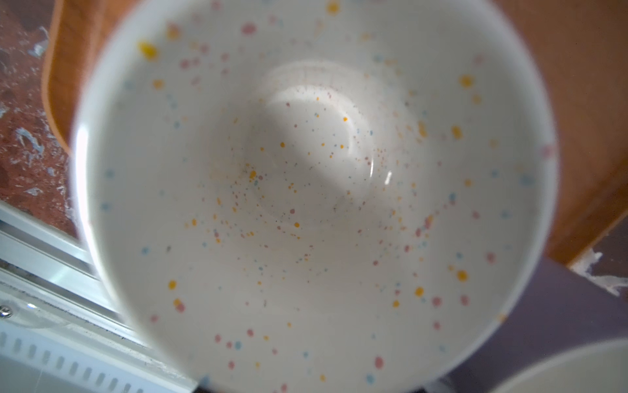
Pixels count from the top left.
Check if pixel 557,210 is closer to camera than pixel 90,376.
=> yes
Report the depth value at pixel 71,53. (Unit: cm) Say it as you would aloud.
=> eleven centimetres
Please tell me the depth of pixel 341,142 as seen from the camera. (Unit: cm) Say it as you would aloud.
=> ten centimetres
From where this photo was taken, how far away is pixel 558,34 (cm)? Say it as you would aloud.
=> eleven centimetres
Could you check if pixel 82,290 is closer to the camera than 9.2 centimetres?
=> no
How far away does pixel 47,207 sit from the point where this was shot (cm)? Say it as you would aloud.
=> fourteen centimetres
